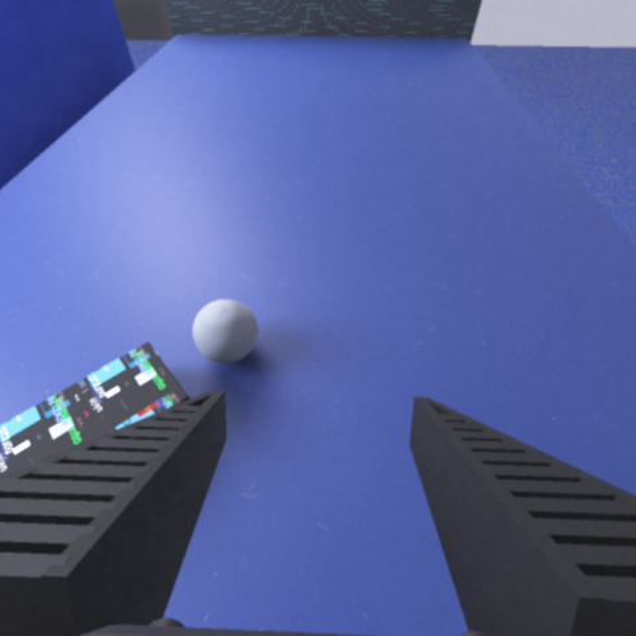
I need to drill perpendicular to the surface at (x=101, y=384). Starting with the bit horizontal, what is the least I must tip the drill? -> 90 deg
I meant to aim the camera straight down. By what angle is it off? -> 40 deg
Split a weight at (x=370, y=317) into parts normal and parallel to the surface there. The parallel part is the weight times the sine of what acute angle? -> 0 deg
